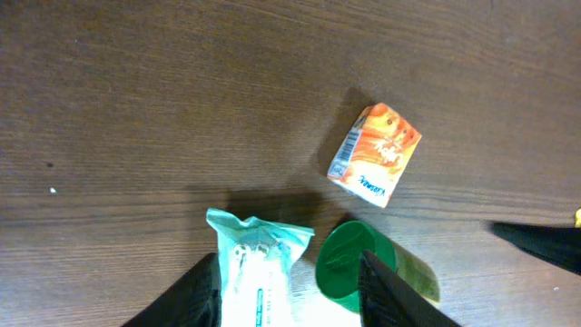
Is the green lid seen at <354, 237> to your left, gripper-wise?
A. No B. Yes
A. No
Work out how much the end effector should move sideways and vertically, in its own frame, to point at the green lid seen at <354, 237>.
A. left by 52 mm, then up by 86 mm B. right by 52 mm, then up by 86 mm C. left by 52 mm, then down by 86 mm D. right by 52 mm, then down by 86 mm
D. right by 52 mm, then down by 86 mm
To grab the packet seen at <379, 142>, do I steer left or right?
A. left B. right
B. right
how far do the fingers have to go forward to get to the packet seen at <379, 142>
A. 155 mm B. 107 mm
A. 155 mm
